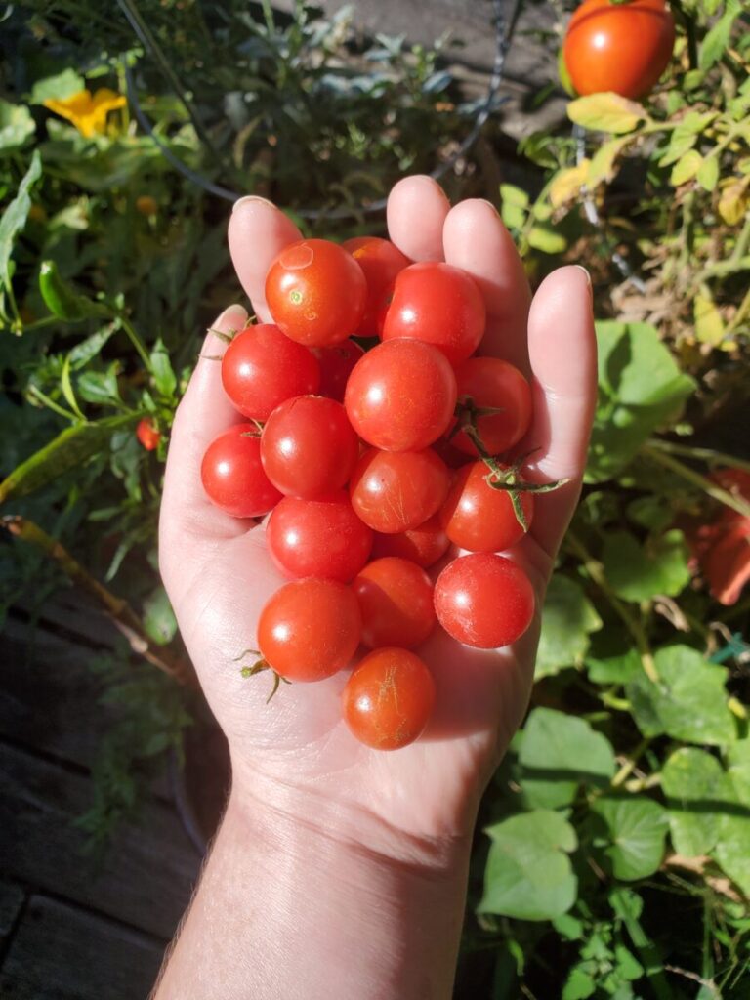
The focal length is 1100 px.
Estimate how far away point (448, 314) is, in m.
0.323
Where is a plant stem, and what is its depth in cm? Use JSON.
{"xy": [615, 605], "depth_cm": 43.2}
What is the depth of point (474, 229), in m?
0.347
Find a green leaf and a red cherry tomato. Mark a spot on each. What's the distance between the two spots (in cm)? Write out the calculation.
Green leaf: pixel (632, 394), depth ≈ 40.4 cm
Red cherry tomato: pixel (401, 396), depth ≈ 30.4 cm
Difference across the image ≈ 8.8 cm
Depth difference = 40.4 - 30.4 = 10.0 cm
Total distance = √(difference across the image² + depth difference²) = √(8.8² + 10.0²) = 13.3 cm
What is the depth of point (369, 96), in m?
0.479
